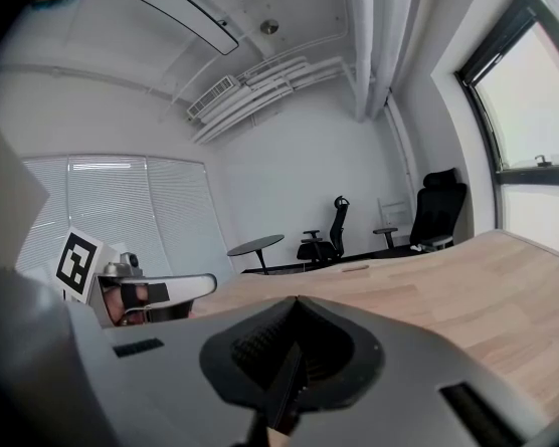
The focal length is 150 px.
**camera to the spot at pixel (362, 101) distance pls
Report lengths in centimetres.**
131.7 centimetres

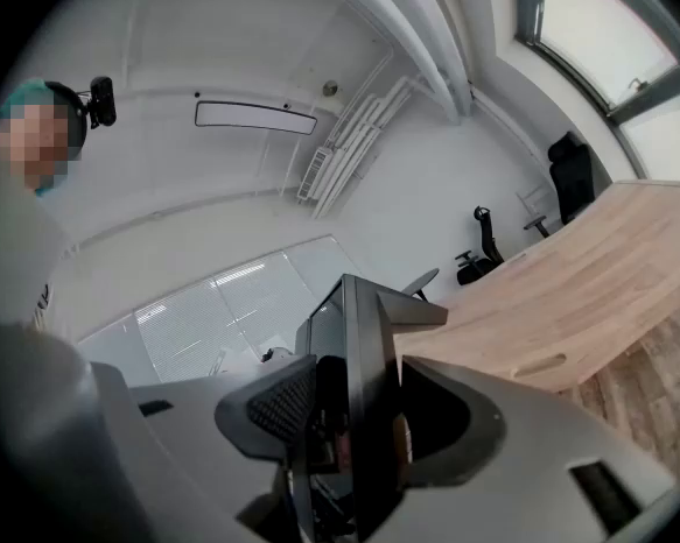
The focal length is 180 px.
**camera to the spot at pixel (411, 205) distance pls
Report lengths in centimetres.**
248.0 centimetres

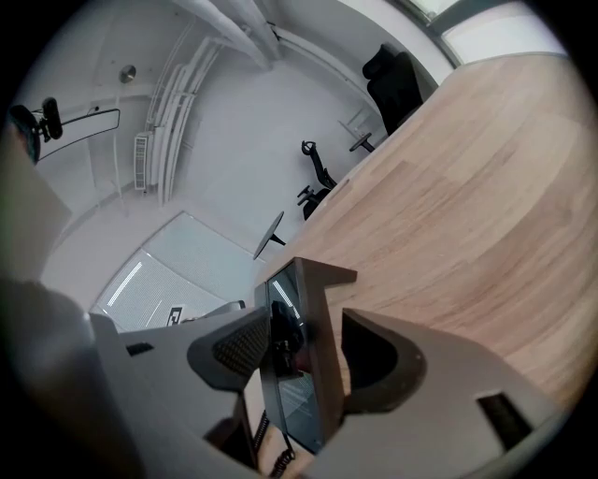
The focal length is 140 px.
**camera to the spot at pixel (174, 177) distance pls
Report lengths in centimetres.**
213.5 centimetres

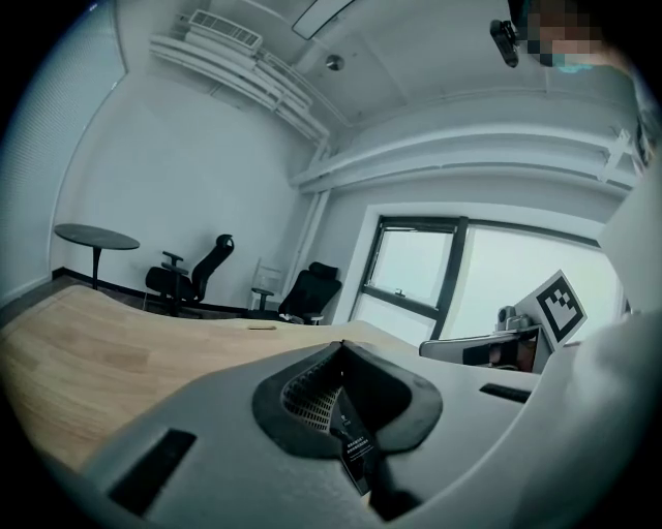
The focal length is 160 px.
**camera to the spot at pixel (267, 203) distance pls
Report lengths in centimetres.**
200.1 centimetres

